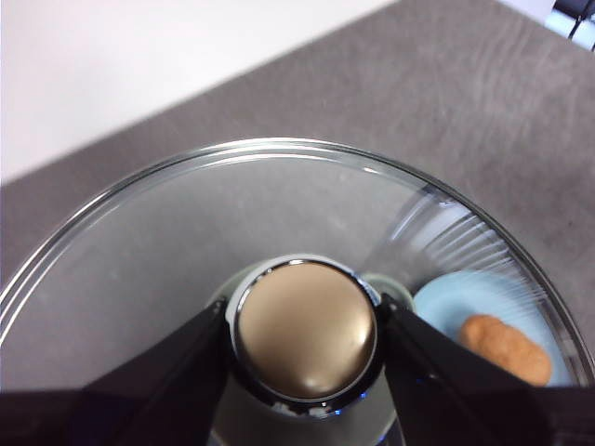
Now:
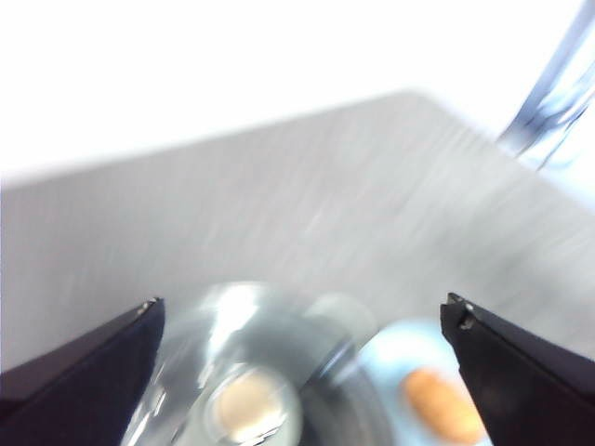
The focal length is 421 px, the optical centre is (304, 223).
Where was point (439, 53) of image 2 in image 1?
out of view
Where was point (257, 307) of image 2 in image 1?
hidden
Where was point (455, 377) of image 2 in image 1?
[506, 320]
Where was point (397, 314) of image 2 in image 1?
[443, 259]
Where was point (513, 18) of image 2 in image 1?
out of view
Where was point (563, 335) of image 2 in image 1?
out of view
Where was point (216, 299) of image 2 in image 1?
hidden
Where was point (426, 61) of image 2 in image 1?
out of view
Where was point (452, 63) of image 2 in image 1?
out of view
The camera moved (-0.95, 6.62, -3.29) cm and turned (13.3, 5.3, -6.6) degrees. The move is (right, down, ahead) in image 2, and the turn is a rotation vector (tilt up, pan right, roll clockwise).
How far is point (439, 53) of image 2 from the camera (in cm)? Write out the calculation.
Same point in image 1: out of view, so can't triangulate
Estimated depth ≈ 106.6 cm
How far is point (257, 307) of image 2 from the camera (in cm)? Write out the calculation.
Same point in image 1: hidden, so can't triangulate
Estimated depth ≈ 37.7 cm
